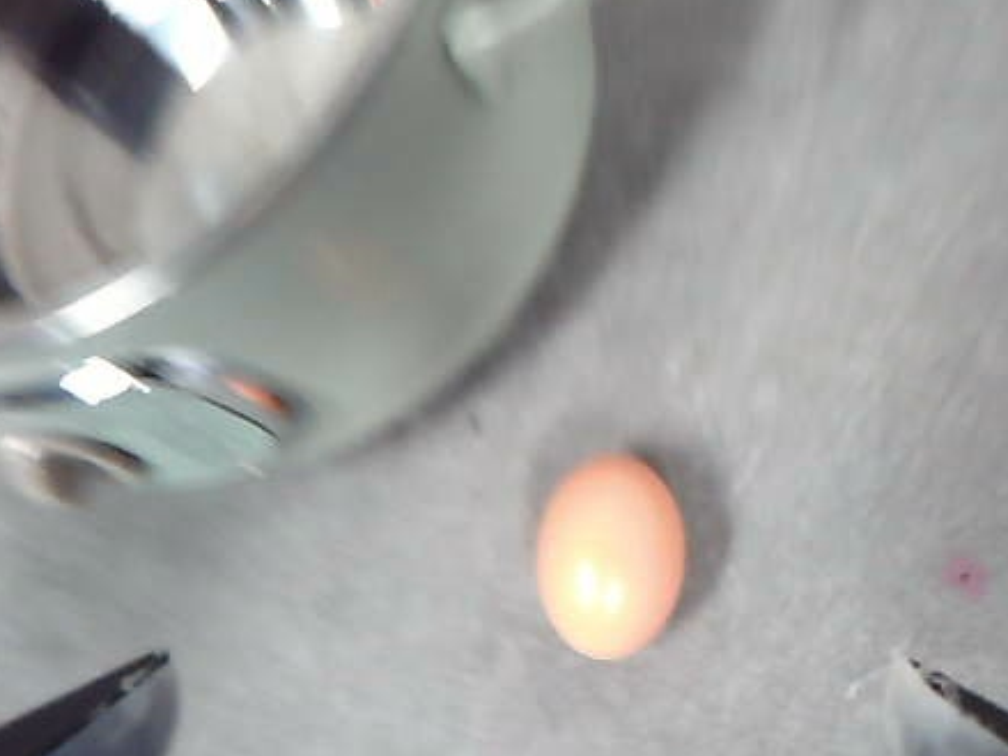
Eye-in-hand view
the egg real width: 42 millimeters
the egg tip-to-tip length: 59 millimeters
